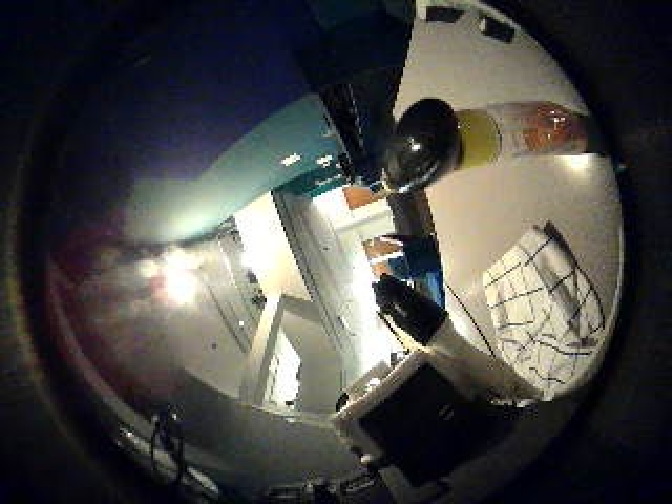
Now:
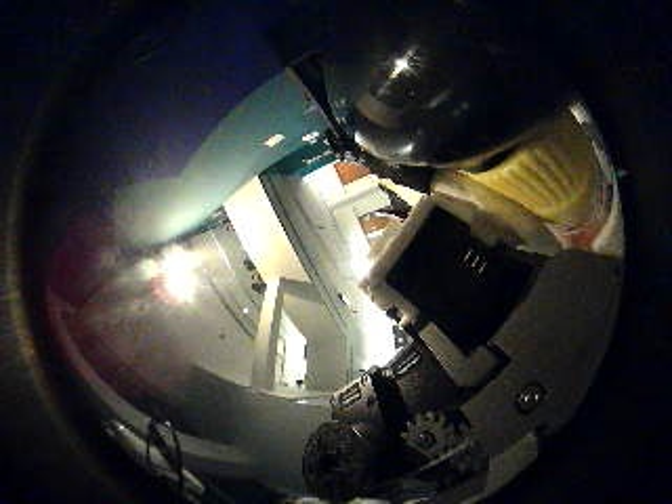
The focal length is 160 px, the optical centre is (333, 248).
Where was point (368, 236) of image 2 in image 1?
[372, 261]
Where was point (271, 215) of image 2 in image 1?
[280, 231]
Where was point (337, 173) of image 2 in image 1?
[345, 197]
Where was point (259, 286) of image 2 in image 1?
[259, 301]
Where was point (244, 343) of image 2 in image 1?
[237, 357]
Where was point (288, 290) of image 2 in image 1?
[288, 308]
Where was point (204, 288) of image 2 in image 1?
[203, 297]
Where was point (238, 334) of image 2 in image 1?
[232, 348]
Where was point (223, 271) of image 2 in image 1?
[225, 282]
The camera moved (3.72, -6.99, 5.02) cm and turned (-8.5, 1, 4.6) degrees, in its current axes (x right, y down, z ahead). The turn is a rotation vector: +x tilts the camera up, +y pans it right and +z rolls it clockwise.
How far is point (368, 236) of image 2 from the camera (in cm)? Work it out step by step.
Match in image 1: (372, 261)
Lens distortion: small
Without the rotation = (372, 261) rotated by (8.5, -1, -4.6) degrees = (369, 234)
Parallax in y = 234 − 236 = -2 px, too small to triangulate
Depth by eye ≈ 568.2 cm
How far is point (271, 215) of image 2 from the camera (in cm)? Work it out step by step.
Match in image 1: (280, 231)
Lens distortion: small
Without the rotation = (280, 231) rotated by (8.5, -1, -4.6) degrees = (273, 211)
Parallax in y = 211 − 215 = -4 px, too small to triangulate
Depth by eye ≈ 335.2 cm
